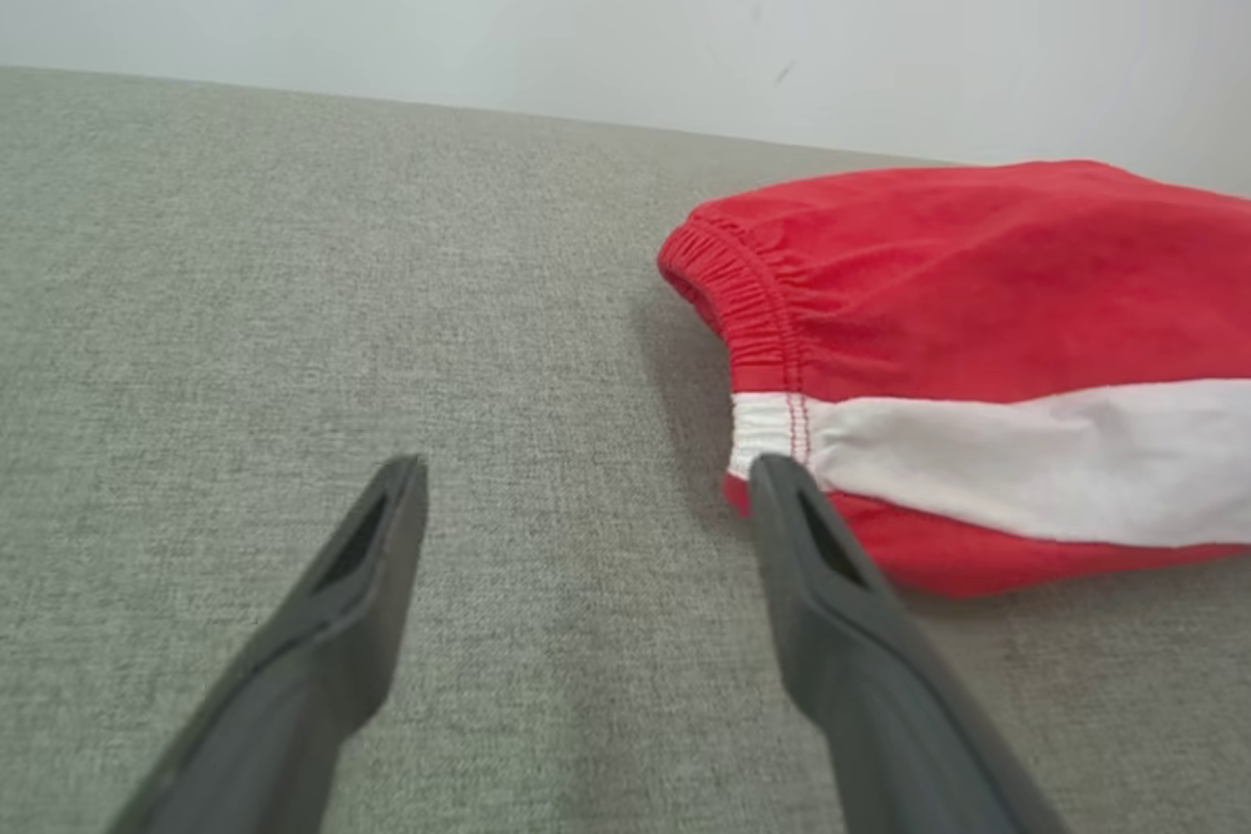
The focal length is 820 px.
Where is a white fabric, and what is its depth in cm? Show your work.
Position in the image: (1210, 460)
Edge pixels: (1145, 385), (1152, 545)
Size in the image = sqrt((1152 - 1145)^2 + (545 - 385)^2) = 160 px
Real size: about 3.4 cm
Distance from the camera = focal length * real size / size in the image = 820 * 3.4 / 160 = 17.4 cm
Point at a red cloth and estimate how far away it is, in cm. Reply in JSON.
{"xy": [987, 285], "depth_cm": 18.1}
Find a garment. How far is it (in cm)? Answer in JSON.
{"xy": [1090, 372], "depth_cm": 17.5}
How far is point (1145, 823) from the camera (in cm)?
15.1
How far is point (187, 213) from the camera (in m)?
0.250
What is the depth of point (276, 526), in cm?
16.7
